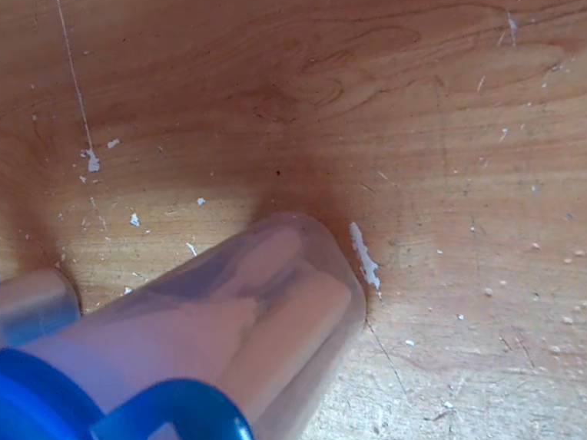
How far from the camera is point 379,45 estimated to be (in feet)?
0.688

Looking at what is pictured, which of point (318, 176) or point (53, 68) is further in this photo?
point (53, 68)

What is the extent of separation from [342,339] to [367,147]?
0.075m

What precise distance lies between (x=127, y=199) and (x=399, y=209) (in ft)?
0.524

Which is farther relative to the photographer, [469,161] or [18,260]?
[18,260]

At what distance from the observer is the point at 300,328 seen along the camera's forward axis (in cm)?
18.2

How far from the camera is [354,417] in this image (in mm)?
247

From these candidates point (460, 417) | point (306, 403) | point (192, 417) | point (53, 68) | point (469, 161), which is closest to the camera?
point (192, 417)

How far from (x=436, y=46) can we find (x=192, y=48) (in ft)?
0.401

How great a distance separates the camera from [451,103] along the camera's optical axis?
20.1cm

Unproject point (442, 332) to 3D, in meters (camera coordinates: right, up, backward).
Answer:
(0.061, -0.043, -0.219)

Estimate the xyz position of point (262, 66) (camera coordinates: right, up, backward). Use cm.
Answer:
(-1.5, 6.8, -23.8)

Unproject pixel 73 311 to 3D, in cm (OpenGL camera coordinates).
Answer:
(-13.9, -5.2, -32.5)

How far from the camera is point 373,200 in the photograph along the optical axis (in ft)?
0.732

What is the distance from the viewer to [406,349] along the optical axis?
0.228 m

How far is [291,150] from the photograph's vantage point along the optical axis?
238mm

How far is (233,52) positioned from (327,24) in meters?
0.050

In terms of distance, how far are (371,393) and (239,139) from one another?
0.415 feet

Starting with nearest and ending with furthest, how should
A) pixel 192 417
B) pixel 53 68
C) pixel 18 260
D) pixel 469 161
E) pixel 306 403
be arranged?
pixel 192 417 → pixel 306 403 → pixel 469 161 → pixel 53 68 → pixel 18 260

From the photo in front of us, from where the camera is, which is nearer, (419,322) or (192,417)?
(192,417)

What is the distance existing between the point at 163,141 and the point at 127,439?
0.181 metres

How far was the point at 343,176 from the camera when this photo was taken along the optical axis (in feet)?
0.748

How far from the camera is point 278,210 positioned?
24.7 cm
